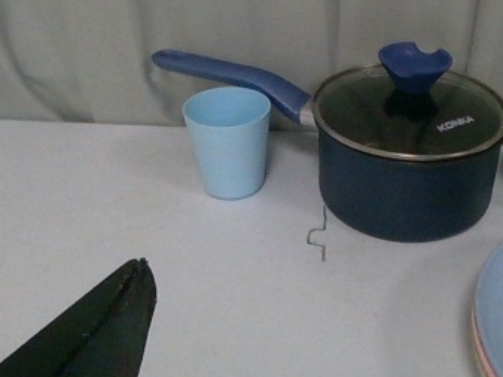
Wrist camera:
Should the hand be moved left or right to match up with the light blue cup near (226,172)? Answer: left
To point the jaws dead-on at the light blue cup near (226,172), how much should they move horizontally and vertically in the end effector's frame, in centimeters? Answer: 10.0 centimeters to the left, then 21.8 centimeters down
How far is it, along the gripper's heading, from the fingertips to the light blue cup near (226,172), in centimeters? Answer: 36.4 centimeters
